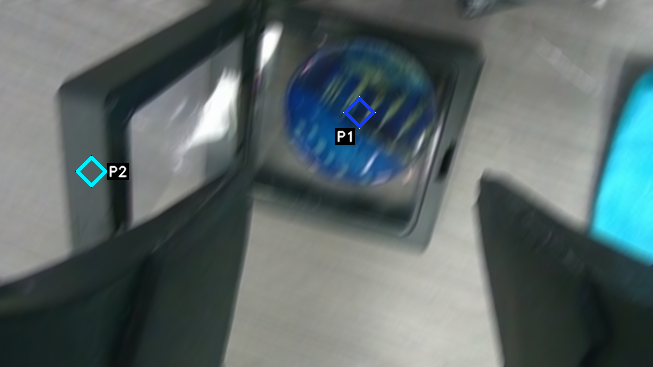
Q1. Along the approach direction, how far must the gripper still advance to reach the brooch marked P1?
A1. ~2.3 centimetres

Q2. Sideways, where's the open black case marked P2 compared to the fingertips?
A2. left by 4.9 centimetres

